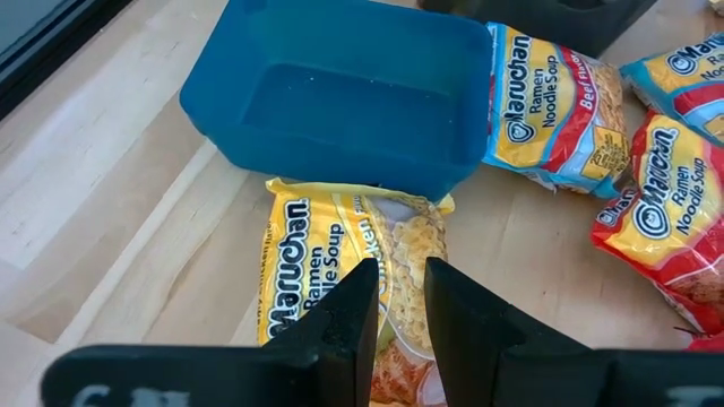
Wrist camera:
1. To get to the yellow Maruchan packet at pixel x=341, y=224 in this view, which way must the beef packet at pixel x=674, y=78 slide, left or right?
Left.
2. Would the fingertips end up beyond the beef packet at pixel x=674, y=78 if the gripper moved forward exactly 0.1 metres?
No.
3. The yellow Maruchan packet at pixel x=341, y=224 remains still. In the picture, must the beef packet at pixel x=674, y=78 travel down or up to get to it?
Down.
